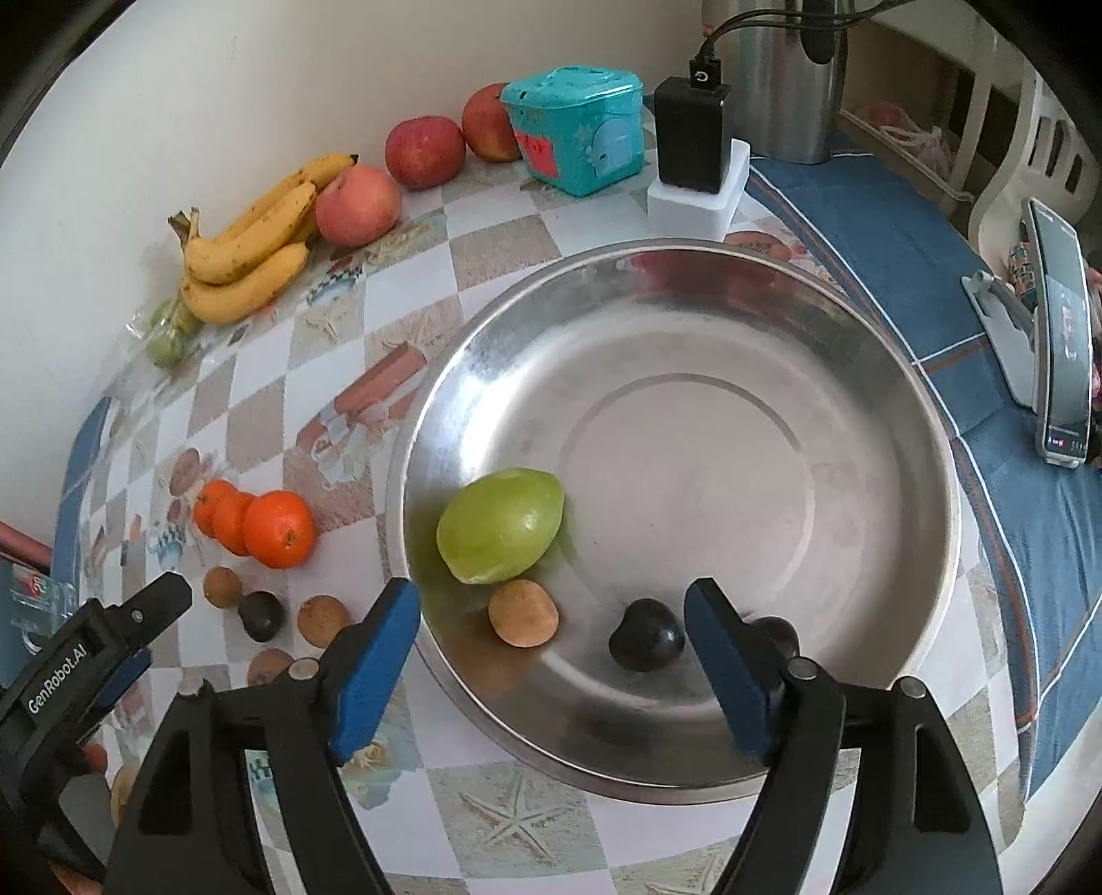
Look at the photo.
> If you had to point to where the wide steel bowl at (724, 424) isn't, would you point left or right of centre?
left
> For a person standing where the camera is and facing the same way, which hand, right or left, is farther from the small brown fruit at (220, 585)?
right
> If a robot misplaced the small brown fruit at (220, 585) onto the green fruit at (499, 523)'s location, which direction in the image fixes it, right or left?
left
